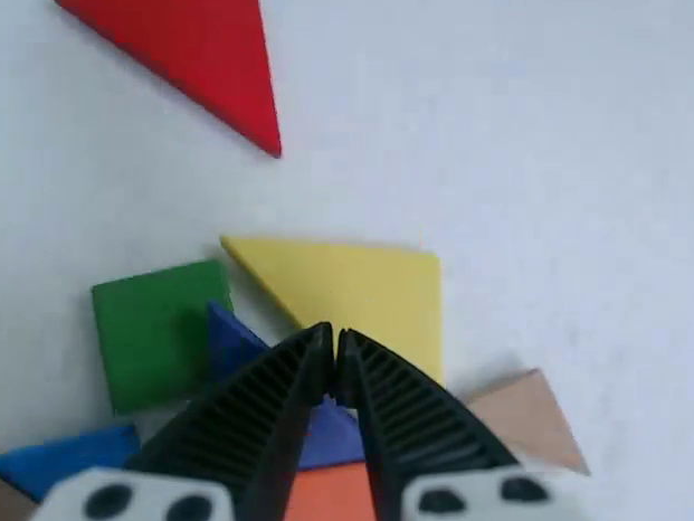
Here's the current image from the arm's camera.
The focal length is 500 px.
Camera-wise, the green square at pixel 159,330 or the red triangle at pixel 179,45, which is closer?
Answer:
The green square.
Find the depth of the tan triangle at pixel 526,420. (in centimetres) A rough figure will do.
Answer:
15 cm.
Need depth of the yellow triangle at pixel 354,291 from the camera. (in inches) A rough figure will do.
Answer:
6 in.
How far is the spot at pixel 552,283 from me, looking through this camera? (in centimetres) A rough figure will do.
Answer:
17 cm.
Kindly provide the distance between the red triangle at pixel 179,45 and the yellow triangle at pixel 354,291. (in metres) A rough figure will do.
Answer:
0.10 m.
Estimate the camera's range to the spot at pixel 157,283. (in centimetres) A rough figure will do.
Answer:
14 cm.
